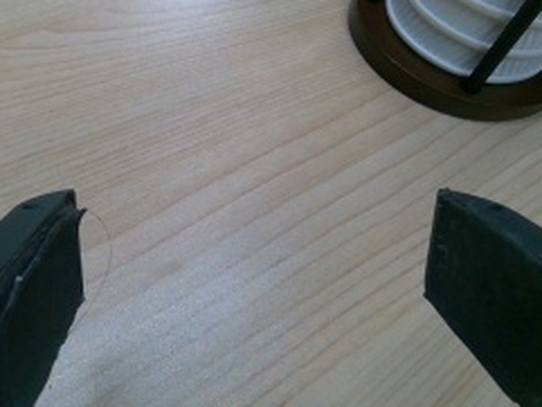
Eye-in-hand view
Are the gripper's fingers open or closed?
Open, with a wide gap
What's the camera's distance to the point @ [527, 5]?
183 mm.
Please report how much more distance separates the camera from the point at [347, 142] than from the point at [383, 387].
47 mm.
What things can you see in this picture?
A pale wood-grain surface, a round dark brown and white object with a black bar, and two dark gripper fingers.
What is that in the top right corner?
It's a round object with a dark brown base, a white ribbed part and a black bar across it, but I can't tell exactly what it is.
